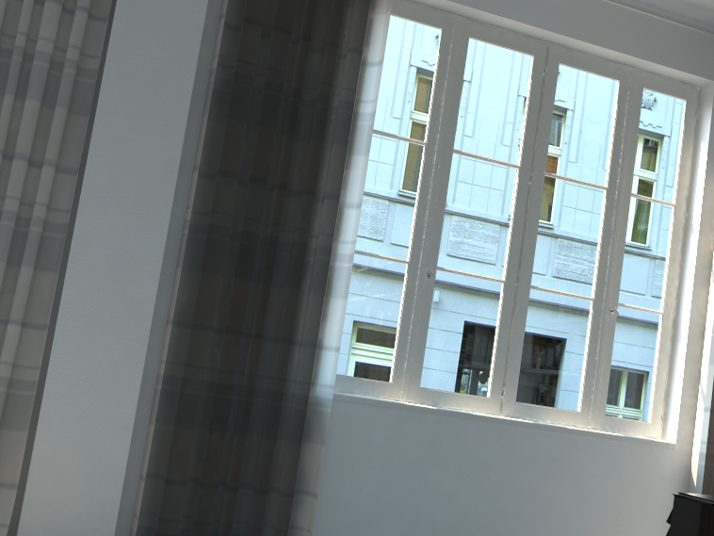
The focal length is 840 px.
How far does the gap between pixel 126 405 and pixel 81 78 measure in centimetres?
140

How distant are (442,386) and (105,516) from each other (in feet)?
5.57

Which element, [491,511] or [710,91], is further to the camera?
[710,91]

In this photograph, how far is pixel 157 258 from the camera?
352 centimetres

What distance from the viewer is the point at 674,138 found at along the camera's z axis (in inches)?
185

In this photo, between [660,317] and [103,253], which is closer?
[103,253]

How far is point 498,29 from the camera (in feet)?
14.5

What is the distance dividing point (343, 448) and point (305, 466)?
0.20 meters

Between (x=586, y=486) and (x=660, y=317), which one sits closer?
(x=586, y=486)

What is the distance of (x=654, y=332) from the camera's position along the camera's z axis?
4.56 metres

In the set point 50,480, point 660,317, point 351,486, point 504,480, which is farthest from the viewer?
point 660,317

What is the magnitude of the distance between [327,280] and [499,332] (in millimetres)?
1032

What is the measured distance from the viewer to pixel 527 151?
4387 mm

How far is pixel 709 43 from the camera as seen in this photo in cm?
470

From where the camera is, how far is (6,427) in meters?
3.33

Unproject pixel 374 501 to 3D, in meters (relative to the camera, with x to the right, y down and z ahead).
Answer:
(0.08, 1.09, 3.86)

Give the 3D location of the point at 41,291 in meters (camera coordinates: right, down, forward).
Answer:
(-1.30, 0.10, 3.43)

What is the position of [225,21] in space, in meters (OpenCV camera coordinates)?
(-0.60, -1.12, 3.81)

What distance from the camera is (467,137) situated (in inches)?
169

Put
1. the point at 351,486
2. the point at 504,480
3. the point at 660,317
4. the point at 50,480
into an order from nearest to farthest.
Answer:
the point at 50,480, the point at 351,486, the point at 504,480, the point at 660,317

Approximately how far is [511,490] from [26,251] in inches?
98.8

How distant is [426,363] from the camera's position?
13.5 feet

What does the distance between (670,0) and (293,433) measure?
3027mm
